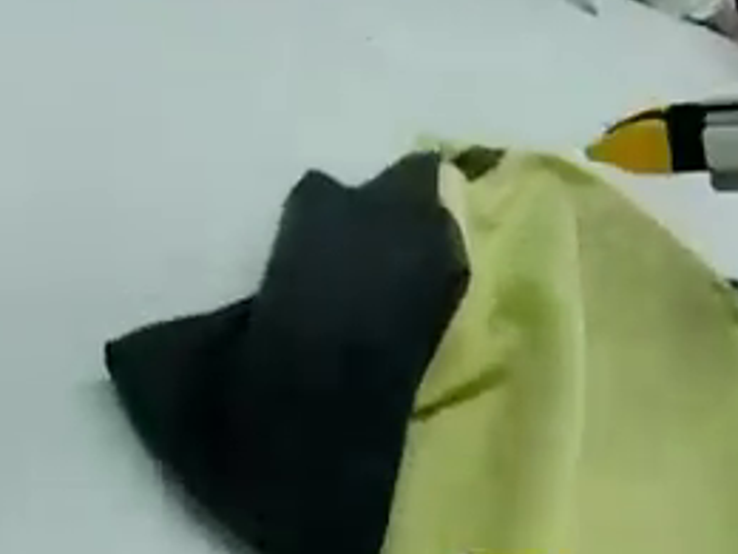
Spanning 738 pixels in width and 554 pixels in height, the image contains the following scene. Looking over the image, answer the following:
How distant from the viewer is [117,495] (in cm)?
18.5

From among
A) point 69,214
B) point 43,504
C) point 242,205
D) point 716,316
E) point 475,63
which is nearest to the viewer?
point 43,504

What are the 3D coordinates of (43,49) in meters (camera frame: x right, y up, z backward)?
(-0.247, 0.179, -0.393)

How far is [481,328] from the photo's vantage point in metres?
0.28

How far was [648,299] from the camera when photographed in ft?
1.13

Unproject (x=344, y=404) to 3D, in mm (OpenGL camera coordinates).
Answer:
(-8, -43, -202)

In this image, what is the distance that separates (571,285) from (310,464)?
173mm

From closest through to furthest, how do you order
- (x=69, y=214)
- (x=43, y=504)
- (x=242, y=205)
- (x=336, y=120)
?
(x=43, y=504) → (x=69, y=214) → (x=242, y=205) → (x=336, y=120)

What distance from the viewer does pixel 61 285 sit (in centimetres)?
24.2

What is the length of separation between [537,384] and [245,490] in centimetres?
14.2

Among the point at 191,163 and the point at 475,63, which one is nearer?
the point at 191,163

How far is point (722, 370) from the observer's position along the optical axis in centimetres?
31.8

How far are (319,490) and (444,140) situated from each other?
0.959 feet

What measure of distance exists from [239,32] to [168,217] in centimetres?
26.1

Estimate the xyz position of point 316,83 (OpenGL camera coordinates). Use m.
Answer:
(-0.038, 0.146, -0.438)

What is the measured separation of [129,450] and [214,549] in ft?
0.16

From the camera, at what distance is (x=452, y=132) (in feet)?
1.42

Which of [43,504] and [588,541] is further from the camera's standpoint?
[588,541]

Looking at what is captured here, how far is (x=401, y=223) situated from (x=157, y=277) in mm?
113

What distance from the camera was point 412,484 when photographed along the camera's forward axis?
0.710 feet

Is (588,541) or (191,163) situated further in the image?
(191,163)

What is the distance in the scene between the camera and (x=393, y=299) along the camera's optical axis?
23.2 centimetres

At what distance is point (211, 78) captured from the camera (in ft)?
1.34
